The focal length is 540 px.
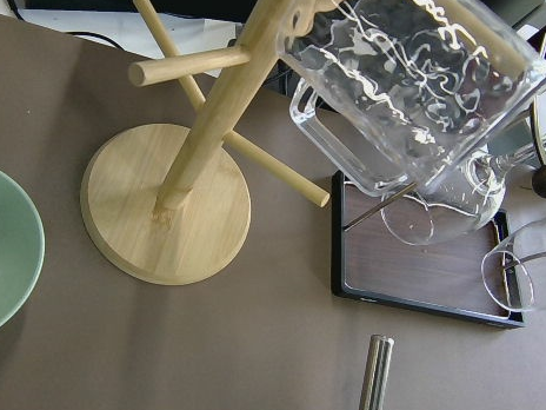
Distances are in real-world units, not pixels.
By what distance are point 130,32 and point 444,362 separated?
51.3cm

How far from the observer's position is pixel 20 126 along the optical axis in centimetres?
45.0

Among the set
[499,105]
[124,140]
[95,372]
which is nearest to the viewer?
[499,105]

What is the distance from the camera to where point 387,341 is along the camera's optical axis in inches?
17.46

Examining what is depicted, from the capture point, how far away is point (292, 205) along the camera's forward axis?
53.1 cm

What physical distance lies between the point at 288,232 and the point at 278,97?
6.07 inches

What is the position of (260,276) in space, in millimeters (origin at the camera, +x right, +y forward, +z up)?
(-11, 487, -63)

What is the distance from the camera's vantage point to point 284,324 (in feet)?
1.569

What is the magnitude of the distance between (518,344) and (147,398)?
0.381 meters

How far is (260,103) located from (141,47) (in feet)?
0.646

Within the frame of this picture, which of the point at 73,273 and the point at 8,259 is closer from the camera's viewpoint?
the point at 8,259

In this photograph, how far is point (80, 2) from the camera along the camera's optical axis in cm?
63.0

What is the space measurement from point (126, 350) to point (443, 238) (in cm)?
28.8

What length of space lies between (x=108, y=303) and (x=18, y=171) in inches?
5.16

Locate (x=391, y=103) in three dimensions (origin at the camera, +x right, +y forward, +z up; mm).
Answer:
(50, 233, 44)

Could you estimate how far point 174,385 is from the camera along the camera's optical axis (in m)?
0.421

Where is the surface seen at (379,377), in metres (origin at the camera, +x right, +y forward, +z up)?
(0.082, 0.433, -0.134)

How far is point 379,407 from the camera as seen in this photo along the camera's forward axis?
42.8 cm

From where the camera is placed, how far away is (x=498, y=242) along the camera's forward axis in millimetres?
611

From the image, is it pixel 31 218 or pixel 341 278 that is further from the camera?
pixel 341 278

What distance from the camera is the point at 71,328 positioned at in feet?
1.334

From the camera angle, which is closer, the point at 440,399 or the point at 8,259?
the point at 8,259

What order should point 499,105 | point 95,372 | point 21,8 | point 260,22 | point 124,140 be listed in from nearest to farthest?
1. point 499,105
2. point 260,22
3. point 95,372
4. point 124,140
5. point 21,8
